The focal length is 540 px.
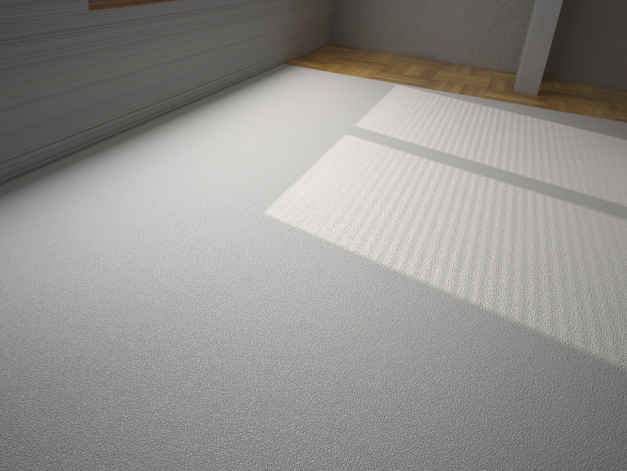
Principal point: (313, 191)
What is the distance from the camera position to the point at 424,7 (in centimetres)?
571

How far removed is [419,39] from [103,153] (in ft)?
13.4

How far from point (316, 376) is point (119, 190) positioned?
135 centimetres

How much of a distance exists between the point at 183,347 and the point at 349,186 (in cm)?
132

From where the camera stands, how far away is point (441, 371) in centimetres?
154

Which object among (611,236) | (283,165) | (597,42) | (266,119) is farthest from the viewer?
(597,42)

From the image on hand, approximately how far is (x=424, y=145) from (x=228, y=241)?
1647mm

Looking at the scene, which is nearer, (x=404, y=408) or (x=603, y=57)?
(x=404, y=408)

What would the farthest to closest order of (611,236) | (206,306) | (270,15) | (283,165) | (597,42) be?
(597,42) → (270,15) → (283,165) → (611,236) → (206,306)

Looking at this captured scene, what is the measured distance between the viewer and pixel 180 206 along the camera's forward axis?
2296 millimetres

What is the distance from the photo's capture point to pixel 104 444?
123 centimetres

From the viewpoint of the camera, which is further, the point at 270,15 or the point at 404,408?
the point at 270,15

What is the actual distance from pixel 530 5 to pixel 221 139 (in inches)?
152

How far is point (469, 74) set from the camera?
5.35 m

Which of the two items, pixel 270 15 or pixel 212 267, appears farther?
pixel 270 15

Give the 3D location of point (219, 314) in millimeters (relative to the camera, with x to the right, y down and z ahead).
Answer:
(-291, 378, 1677)

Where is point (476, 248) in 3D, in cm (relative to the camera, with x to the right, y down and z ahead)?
(66, 23, 220)

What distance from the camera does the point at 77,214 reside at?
215 centimetres

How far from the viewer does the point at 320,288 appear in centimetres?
185

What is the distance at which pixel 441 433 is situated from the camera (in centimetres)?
134

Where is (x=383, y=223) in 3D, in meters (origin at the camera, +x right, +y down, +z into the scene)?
(0.30, 0.13, 2.32)

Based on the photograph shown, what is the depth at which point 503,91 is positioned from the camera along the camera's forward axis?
4.81 m

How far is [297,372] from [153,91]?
223 centimetres
